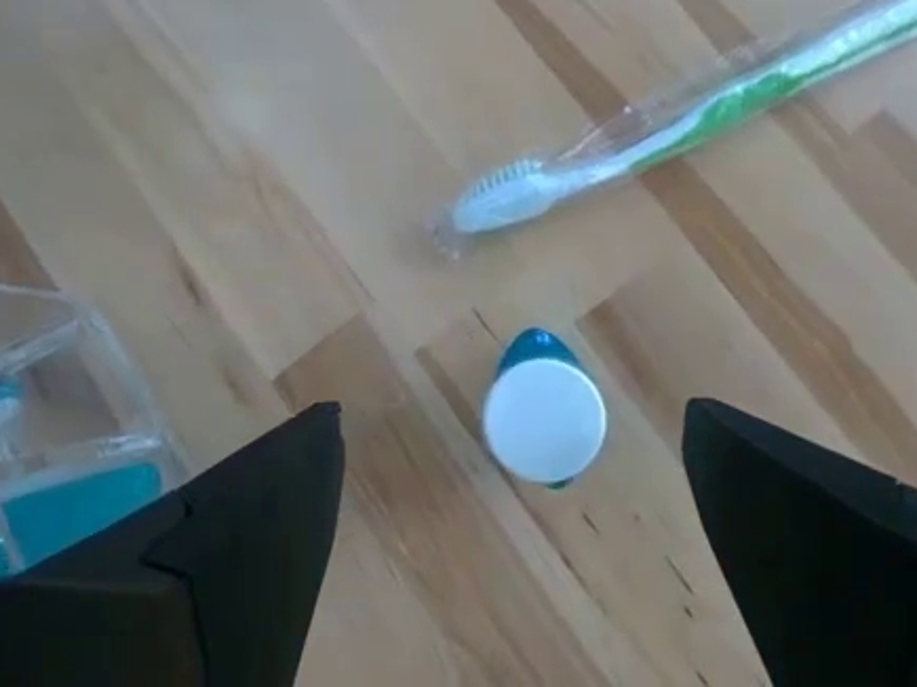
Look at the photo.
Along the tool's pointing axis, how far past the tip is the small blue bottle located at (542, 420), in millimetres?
13 millimetres
